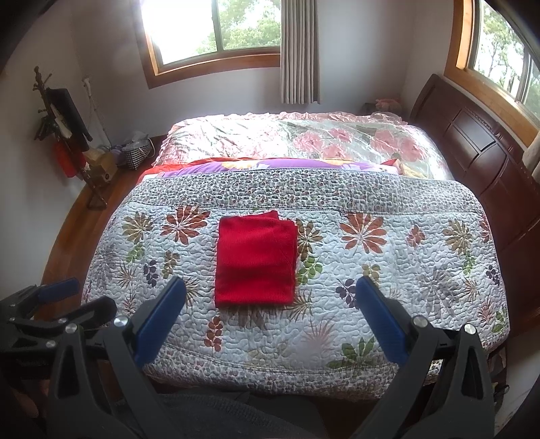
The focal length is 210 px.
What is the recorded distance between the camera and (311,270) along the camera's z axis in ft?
1.829

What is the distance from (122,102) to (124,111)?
0.445 feet

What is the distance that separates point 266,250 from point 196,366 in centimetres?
40.0

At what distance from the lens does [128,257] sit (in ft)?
1.990

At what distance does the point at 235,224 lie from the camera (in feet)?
2.111

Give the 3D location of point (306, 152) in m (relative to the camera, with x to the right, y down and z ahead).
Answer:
(0.218, -0.419, 1.193)

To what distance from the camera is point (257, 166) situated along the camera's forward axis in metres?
0.773

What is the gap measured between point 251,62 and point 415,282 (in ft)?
6.681

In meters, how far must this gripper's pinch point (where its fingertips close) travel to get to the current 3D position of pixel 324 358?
0.450

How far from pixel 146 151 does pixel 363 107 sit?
8.331 ft

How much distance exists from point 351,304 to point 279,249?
25.2 centimetres

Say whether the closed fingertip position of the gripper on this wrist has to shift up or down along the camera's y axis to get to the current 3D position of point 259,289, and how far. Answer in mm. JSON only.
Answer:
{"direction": "down", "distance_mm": 143}

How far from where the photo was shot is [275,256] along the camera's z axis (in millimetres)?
564

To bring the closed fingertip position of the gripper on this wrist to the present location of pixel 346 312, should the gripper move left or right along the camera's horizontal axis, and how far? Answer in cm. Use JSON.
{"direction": "right", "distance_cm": 19.8}

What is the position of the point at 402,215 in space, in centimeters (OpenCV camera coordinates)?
(45.9, -2.2, 61.8)

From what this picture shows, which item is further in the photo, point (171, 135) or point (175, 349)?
point (171, 135)

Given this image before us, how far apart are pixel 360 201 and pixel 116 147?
2.754m

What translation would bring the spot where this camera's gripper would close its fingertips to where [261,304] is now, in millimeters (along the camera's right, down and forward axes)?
(-27, 183, 389)

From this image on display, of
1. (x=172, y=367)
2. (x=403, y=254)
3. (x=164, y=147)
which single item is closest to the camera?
(x=172, y=367)

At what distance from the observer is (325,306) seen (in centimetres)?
49.6

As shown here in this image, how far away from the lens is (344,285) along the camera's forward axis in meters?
0.523

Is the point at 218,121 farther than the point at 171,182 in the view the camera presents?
Yes

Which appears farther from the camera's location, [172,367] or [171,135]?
[171,135]

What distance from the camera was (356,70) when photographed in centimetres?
145.9

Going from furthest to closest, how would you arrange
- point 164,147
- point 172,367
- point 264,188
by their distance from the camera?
point 164,147
point 264,188
point 172,367

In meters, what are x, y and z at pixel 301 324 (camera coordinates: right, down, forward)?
(0.078, 0.263, 0.480)

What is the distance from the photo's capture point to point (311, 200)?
67.3 cm
